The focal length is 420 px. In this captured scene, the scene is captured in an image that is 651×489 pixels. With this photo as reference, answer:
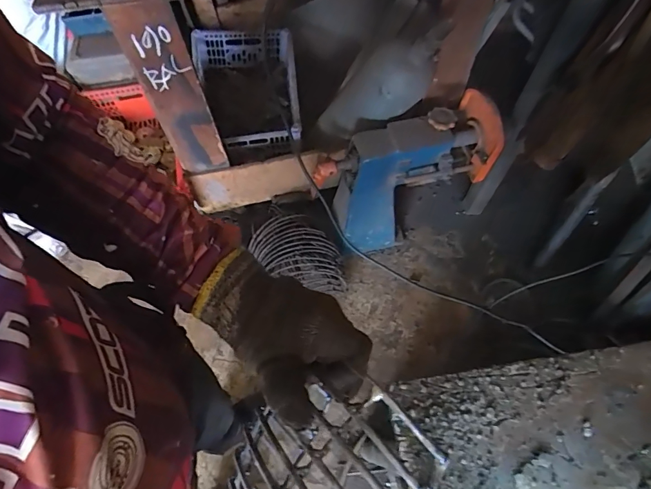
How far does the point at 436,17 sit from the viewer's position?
0.93 meters

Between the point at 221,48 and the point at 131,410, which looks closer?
the point at 131,410

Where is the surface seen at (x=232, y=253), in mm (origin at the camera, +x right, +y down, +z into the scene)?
(-76, 7, 340)

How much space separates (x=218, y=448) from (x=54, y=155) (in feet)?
2.85

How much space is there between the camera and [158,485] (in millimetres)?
250

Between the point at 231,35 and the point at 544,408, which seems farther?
the point at 231,35

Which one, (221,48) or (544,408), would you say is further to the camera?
(221,48)

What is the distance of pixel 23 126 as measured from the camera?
262mm

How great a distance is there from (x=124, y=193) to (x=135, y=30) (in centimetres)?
64.2

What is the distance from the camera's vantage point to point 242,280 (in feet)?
1.10

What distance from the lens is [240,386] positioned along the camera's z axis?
1135mm

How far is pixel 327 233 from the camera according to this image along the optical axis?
1.20m

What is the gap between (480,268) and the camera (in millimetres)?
1278

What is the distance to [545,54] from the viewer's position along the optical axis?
2.900 feet

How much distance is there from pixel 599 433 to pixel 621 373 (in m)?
0.05

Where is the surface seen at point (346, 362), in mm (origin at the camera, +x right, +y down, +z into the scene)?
(16, 89, 314)

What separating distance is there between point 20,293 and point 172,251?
0.13 metres

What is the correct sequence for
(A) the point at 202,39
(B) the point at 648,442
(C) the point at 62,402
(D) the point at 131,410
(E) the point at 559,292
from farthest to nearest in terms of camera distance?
(A) the point at 202,39
(E) the point at 559,292
(B) the point at 648,442
(D) the point at 131,410
(C) the point at 62,402

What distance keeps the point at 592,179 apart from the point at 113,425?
3.551 ft

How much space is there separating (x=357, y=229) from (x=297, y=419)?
933 mm

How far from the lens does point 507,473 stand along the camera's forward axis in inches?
10.79

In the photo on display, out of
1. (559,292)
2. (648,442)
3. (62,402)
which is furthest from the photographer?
(559,292)

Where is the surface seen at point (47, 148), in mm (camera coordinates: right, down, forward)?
(-191, -66, 287)
